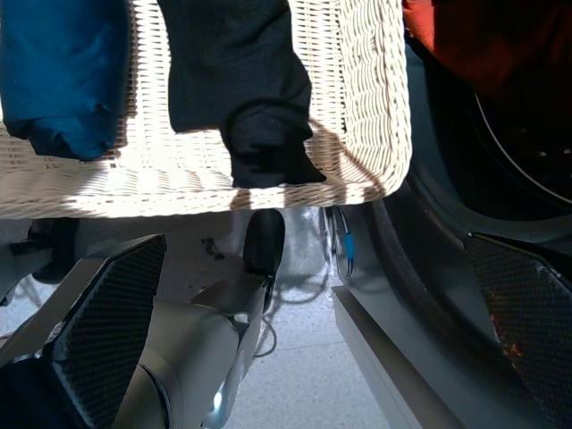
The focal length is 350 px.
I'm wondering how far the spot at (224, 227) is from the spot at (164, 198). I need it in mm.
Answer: approx. 372 mm
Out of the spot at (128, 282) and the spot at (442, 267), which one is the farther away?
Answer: the spot at (442, 267)
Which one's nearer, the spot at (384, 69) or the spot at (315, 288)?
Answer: the spot at (384, 69)
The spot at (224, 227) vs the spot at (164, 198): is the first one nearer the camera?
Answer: no
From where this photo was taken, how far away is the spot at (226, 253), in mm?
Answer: approx. 638 mm
